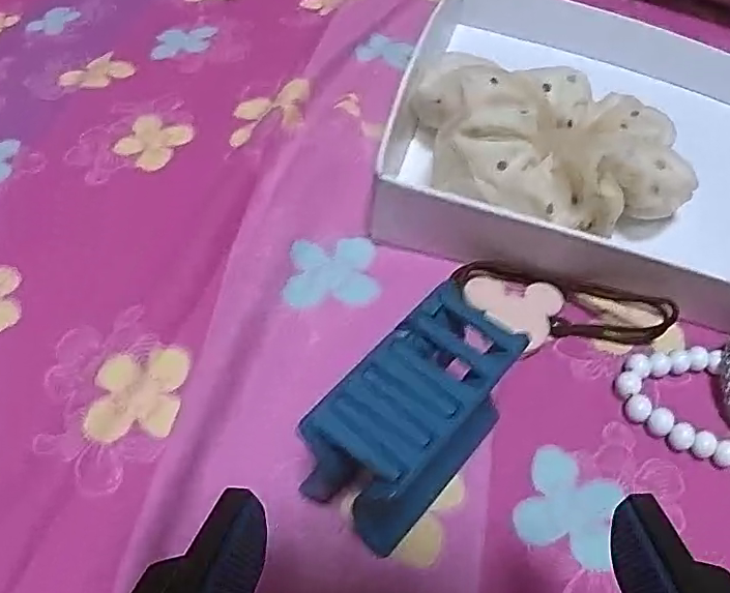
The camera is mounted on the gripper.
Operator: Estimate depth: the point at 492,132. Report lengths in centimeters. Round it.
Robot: Roughly 24 centimeters.
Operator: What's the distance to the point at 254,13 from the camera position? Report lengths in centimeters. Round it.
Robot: Around 37 centimeters.
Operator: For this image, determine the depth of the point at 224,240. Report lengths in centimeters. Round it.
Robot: I'd estimate 24 centimeters.
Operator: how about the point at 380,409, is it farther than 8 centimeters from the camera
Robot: yes
